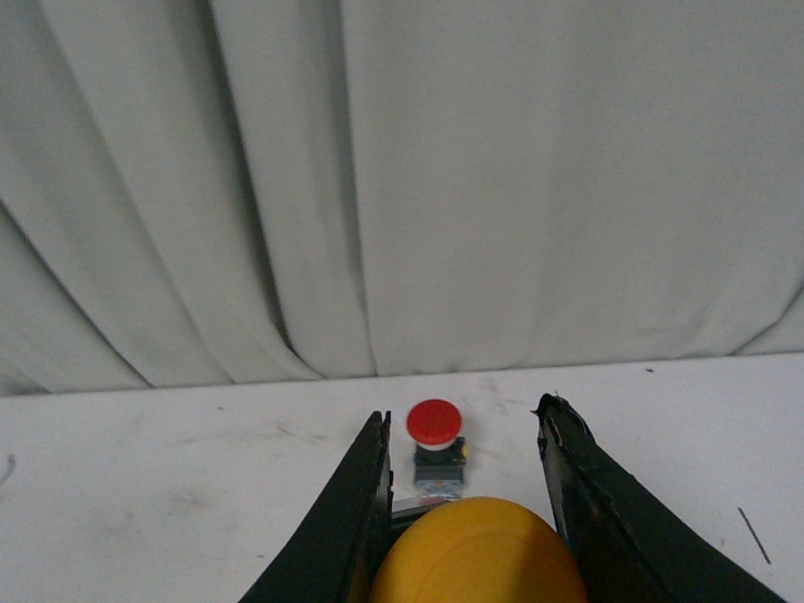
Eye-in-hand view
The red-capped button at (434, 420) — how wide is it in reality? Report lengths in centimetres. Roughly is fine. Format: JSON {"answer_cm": 4}
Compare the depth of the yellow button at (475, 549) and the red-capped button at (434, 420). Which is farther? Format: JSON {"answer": "red-capped button"}
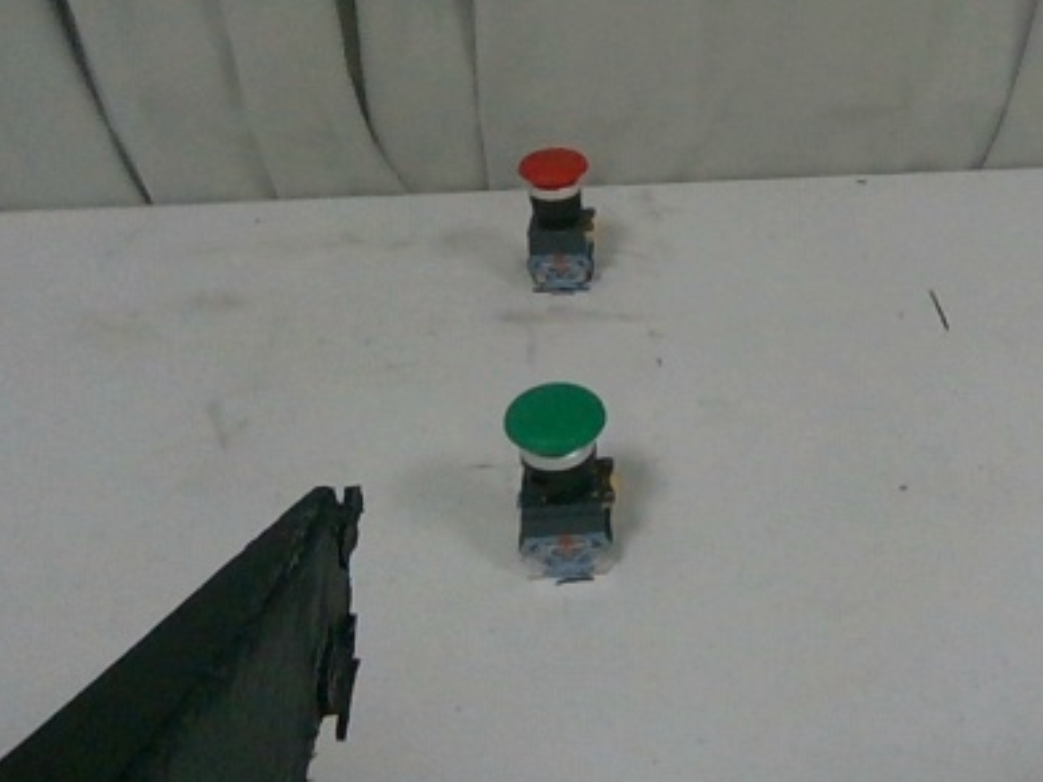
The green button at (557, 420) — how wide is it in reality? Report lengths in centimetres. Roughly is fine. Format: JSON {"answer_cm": 4}
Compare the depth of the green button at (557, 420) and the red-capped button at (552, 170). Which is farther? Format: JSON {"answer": "red-capped button"}
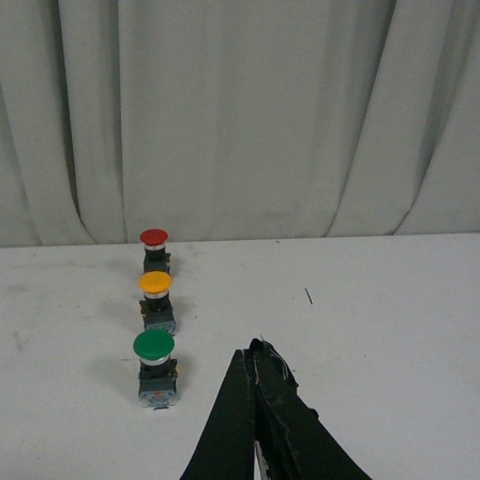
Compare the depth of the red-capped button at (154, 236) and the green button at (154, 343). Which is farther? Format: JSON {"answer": "red-capped button"}
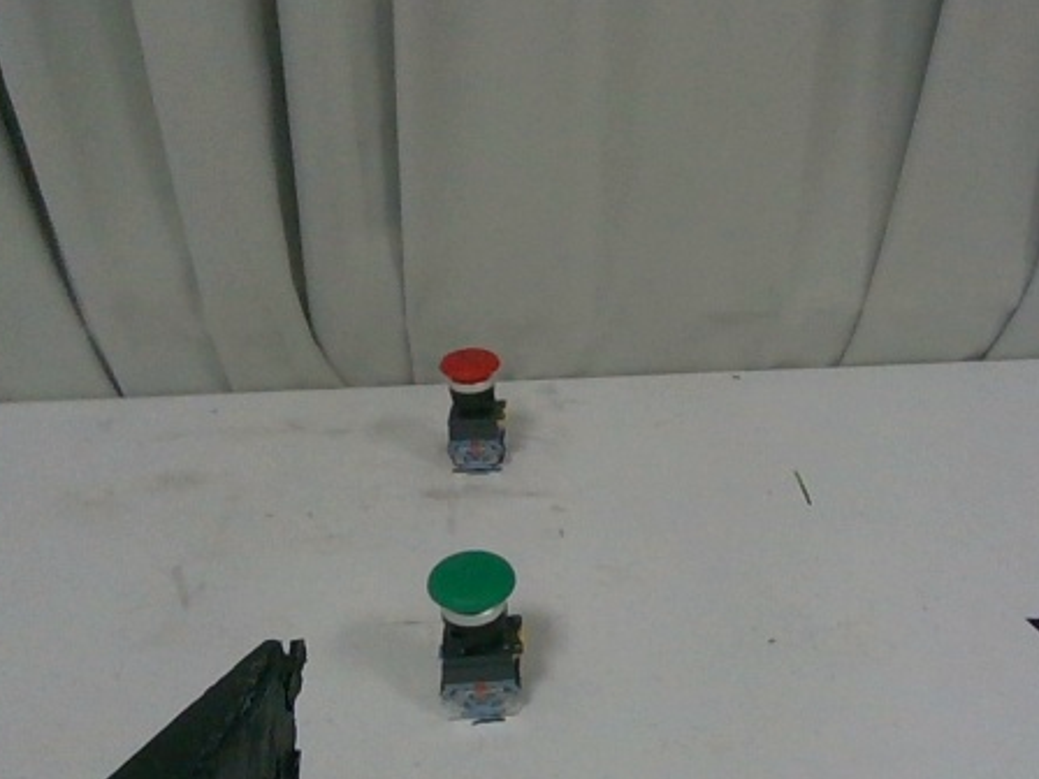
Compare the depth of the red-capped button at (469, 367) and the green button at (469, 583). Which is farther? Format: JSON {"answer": "red-capped button"}
